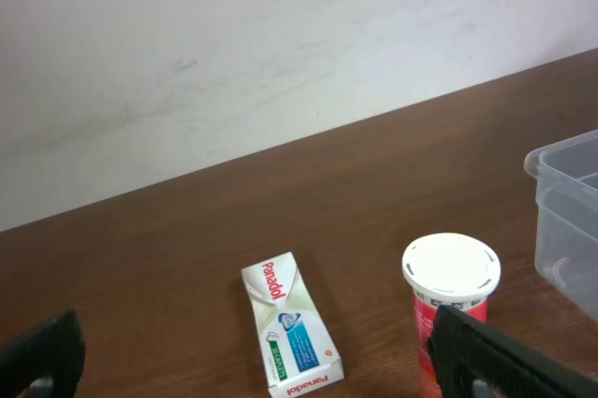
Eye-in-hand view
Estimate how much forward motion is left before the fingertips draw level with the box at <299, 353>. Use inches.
4.2 in
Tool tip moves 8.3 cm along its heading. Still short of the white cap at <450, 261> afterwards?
No
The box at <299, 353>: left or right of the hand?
Right
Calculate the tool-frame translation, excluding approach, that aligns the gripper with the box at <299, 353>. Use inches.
Right 1.1 in and down 5.2 in
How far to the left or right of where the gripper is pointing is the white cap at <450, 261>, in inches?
Right 3.1 in
